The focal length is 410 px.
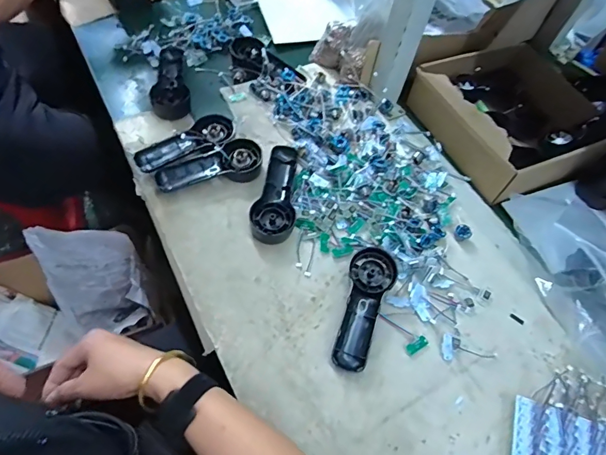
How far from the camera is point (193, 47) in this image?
0.747 metres

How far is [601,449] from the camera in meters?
0.434

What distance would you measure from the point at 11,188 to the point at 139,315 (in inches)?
15.02

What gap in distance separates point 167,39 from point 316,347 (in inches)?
24.36

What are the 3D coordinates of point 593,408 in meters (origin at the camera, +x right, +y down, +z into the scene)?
(0.325, 0.202, 0.457)

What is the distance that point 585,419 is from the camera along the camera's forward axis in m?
0.451

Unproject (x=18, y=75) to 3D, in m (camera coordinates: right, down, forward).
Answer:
(-0.614, -0.328, 0.892)

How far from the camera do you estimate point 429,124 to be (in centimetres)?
69.4

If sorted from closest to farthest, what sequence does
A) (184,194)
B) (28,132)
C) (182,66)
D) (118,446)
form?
1. (118,446)
2. (184,194)
3. (182,66)
4. (28,132)

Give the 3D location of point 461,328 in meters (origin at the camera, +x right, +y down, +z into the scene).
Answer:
(0.198, 0.126, 0.511)

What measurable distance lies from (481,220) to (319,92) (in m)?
0.326

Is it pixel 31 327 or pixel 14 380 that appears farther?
pixel 31 327

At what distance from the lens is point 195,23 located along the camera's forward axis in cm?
78.5

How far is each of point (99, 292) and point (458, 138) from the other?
0.824 metres

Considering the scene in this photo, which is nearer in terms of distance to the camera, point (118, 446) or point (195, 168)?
point (118, 446)

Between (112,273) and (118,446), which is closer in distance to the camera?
(118,446)

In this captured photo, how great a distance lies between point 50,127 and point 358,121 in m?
0.637

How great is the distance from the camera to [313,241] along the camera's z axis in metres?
0.556

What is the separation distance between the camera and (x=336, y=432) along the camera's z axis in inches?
17.18

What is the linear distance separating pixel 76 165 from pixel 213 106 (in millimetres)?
462

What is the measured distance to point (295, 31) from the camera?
78.4 cm

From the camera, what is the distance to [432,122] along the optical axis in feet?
2.257

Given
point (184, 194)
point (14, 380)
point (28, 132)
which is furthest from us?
point (28, 132)
